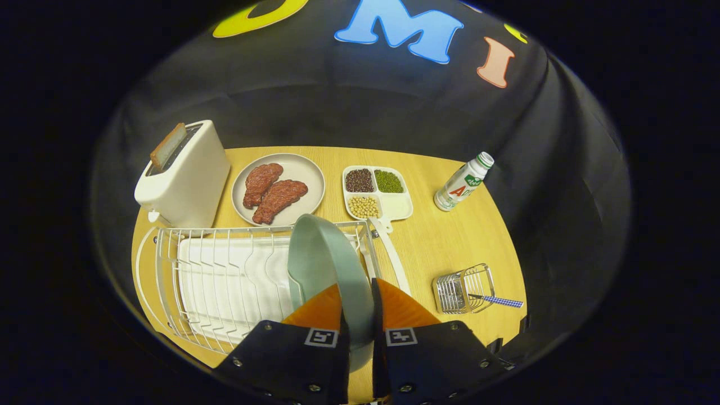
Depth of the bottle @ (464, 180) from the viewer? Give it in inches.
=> 14 in
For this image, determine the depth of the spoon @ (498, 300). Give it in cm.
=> 23 cm
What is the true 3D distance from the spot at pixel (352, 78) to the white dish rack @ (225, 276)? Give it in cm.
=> 59 cm
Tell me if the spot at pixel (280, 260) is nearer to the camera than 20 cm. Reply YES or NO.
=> NO
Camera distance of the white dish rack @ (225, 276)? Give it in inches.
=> 9 in
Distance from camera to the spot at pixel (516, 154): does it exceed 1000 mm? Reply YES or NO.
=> NO
